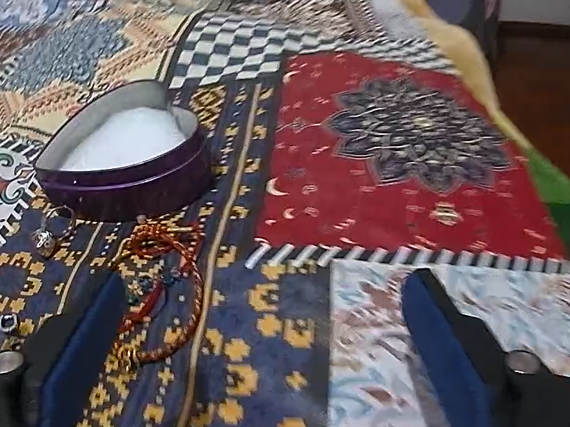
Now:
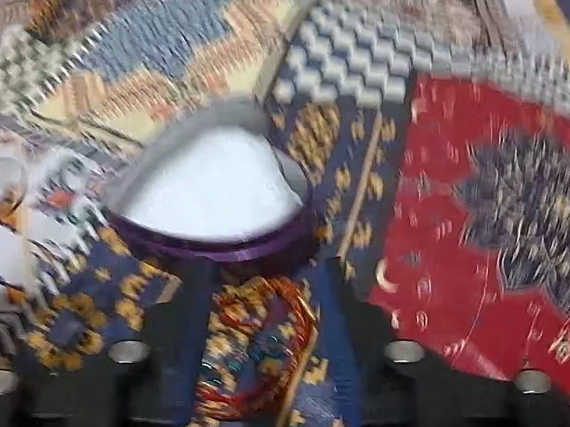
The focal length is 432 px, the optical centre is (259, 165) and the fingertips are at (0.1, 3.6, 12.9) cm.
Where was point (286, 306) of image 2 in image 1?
[191, 232]
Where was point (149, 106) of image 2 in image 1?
[65, 107]
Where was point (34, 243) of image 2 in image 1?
out of view
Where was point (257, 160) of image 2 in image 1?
[159, 121]
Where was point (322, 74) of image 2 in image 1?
[208, 64]
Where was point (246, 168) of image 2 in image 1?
[149, 128]
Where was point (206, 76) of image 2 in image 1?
[110, 78]
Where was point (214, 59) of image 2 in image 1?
[116, 66]
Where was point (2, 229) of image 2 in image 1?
out of view
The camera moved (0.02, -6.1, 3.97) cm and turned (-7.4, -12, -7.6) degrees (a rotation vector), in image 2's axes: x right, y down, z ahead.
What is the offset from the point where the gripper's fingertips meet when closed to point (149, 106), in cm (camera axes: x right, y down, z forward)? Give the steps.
Same point in image 1: (65, 107)
Lens distortion: too large to triangulate
Depth by eye ≈ 28.5 cm
Right of the camera ≈ -7.4 cm
Down from the camera ≈ -4.0 cm
Offset = (right, down, depth) - fingertips = (-7.4, -4.0, 28.5) - (0.1, 3.6, 12.9) = (-7.5, -7.6, 15.6) cm
Between the fingers? no
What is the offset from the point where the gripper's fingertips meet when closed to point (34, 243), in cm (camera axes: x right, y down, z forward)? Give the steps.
Same point in image 1: out of view, so can't triangulate
Depth by eye ≈ 21.5 cm
Right of the camera ≈ -12.6 cm
Down from the camera ≈ 4.3 cm
Offset = (right, down, depth) - fingertips = (-12.6, 4.3, 21.5) - (0.1, 3.6, 12.9) = (-12.7, 0.7, 8.6) cm
Between the fingers? no
